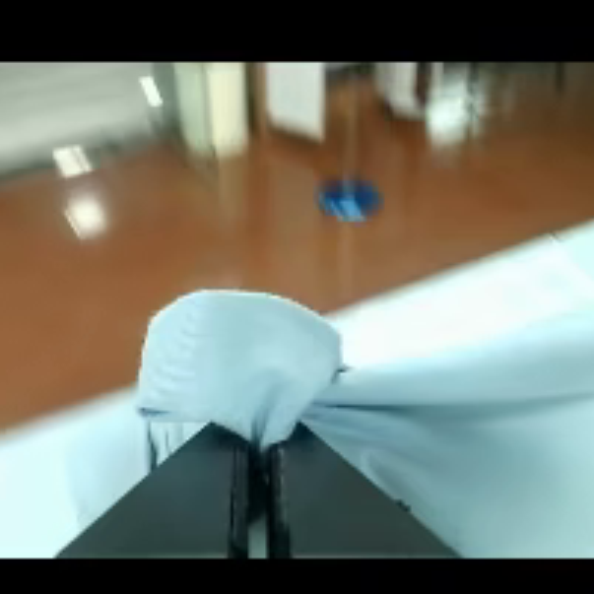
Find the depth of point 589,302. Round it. roughly 105cm
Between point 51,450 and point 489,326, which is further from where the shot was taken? point 489,326
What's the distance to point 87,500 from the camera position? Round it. roughly 77cm
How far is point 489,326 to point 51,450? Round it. roughly 61cm
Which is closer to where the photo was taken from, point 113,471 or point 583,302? point 113,471
